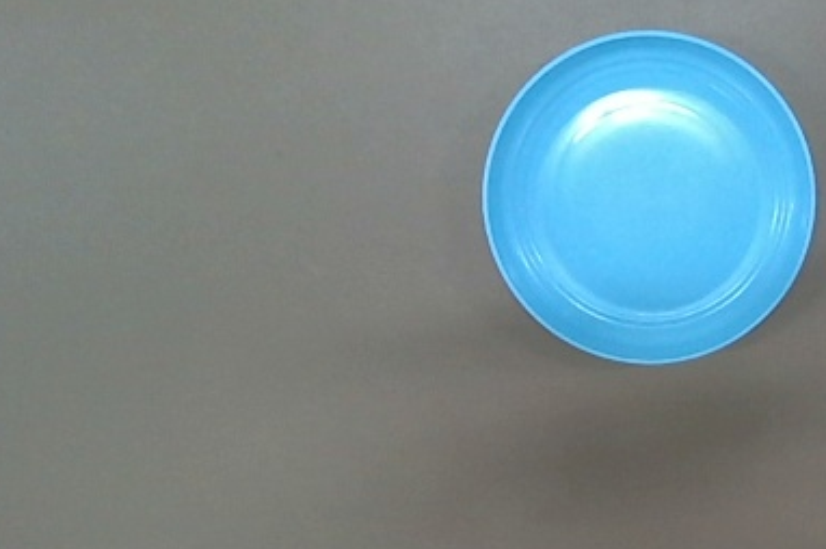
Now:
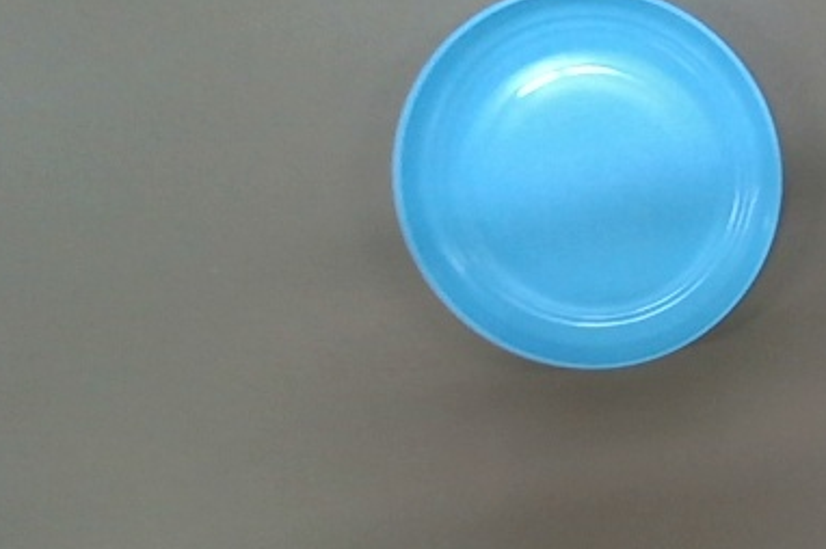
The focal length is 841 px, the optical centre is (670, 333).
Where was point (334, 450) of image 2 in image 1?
[408, 438]
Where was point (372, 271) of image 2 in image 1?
[454, 275]
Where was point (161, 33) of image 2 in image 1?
[291, 66]
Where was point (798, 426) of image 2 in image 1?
[825, 426]
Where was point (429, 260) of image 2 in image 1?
[507, 263]
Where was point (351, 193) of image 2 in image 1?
[441, 206]
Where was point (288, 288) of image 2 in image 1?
[379, 288]
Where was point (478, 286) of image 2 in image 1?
[548, 288]
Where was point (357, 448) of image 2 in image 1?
[429, 436]
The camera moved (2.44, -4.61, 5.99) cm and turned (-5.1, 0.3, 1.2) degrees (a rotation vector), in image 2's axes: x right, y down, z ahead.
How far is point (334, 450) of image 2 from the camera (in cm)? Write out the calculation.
Match in image 1: (408, 438)
Lens distortion: small
Corrected for the turn = (408, 438) rotated by (5.1, -0.3, -1.2) degrees = (407, 368)
Parallax in y = 368 − 450 = -82 px
Pixels from centre = 368 − 333 = 35 px
Depth = (focal length × move down − pixels from centre × move ahead) / parallax = (841 × (-4.61) − 35 × 5.99) / (-82) = (-3877.01 − 209.65) / (-82) = -4086.66 / (-82) = 49.8 cm
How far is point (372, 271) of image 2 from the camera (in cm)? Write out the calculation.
Match in image 1: (454, 275)
Lens distortion: small
Corrected for the turn = (454, 275) rotated by (5.1, -0.3, -1.2) degrees = (445, 204)
Parallax in x = 445 − 372 = 73 px
Pixels from centre = 445 − 670 = -225 px
Depth = (focal length × move right − pixels from centre × move ahead) / parallax = (841 × 2.44 − (-225) × 5.99) / 73 = (2052.04 − (-1347.75)) / 73 = 3399.79 / 73 = 46.6 cm
